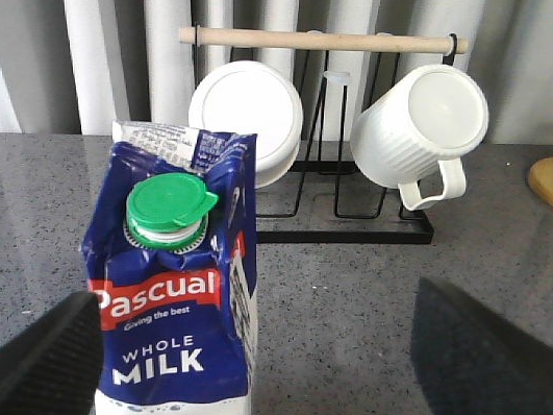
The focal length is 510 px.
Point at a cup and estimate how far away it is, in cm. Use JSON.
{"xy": [418, 131], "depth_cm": 37.9}
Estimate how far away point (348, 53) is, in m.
0.56
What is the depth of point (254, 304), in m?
0.23
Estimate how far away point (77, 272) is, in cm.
42.5
